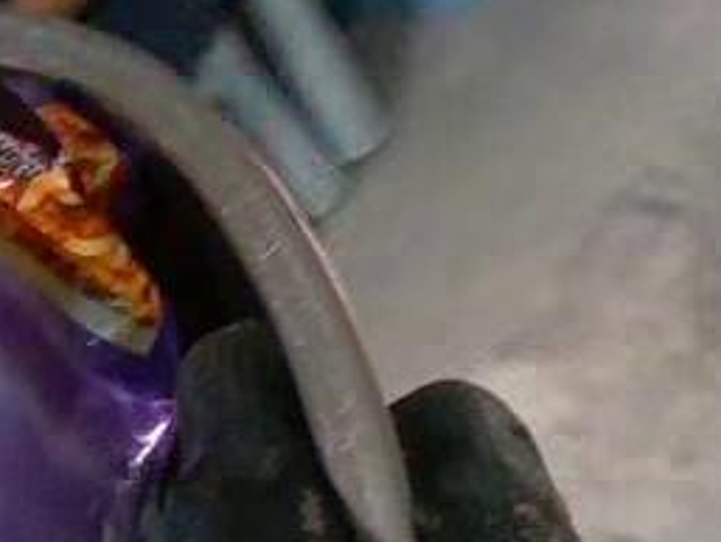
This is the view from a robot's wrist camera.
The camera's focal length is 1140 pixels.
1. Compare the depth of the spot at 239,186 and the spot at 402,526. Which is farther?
The spot at 239,186.
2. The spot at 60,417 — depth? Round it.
10cm.
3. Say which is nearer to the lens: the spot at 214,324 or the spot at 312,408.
The spot at 312,408.
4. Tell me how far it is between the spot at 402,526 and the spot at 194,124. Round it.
5cm.
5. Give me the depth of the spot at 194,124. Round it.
10cm.
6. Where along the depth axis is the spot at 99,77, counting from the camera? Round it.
11cm.
